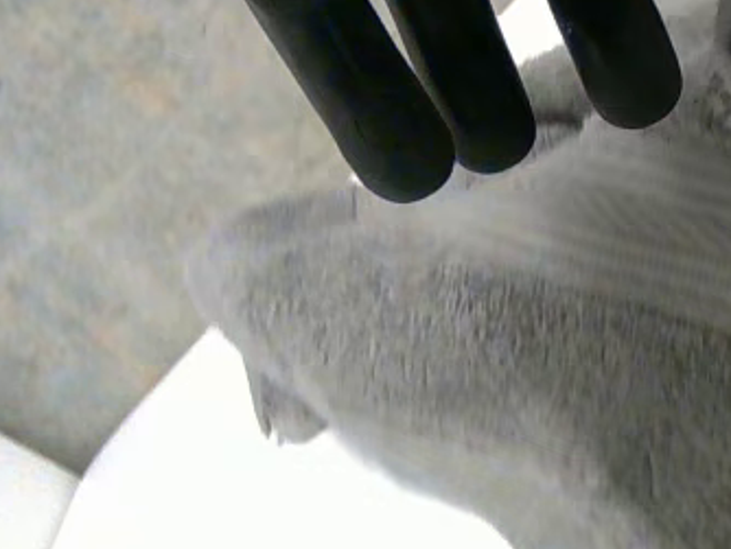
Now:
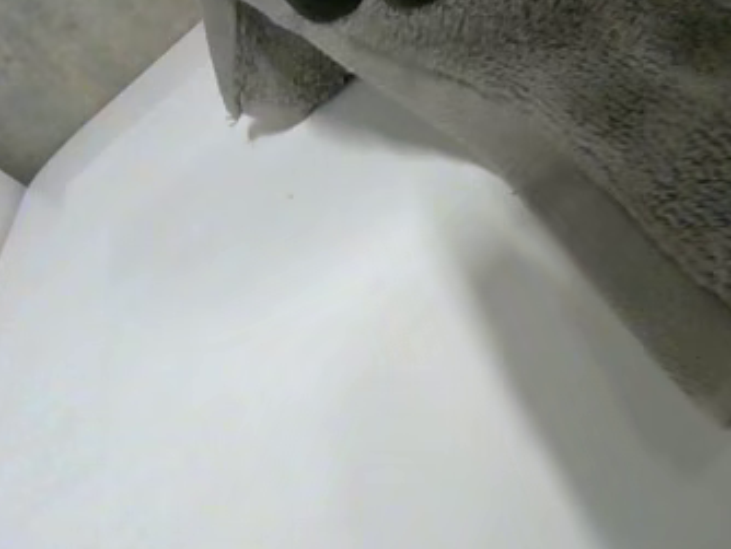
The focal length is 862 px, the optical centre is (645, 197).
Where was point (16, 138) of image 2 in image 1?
[71, 429]
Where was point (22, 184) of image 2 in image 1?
[77, 476]
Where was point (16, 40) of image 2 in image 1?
[70, 331]
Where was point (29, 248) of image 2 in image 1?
out of view
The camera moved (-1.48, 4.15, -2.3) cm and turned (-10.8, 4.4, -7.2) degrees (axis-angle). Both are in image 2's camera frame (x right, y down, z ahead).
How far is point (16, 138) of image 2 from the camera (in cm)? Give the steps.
In image 1: (71, 429)
Lens distortion: too large to triangulate
Depth ≈ 64.8 cm
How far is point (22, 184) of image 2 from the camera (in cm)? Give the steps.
In image 1: (77, 476)
Lens distortion: too large to triangulate
Depth ≈ 66.2 cm
